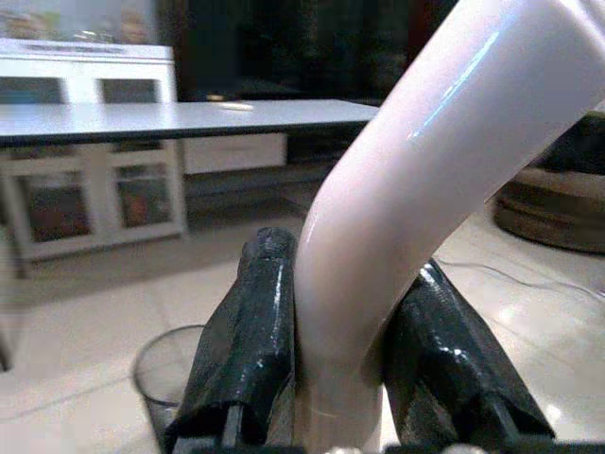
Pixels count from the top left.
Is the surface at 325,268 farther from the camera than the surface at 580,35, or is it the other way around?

surface at 580,35

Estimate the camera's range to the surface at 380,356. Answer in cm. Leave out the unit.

7.2

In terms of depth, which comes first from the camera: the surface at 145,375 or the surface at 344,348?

surface at 344,348

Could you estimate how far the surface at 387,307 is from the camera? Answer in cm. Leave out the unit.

6.6

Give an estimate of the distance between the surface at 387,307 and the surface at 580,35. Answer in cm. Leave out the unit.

7.7

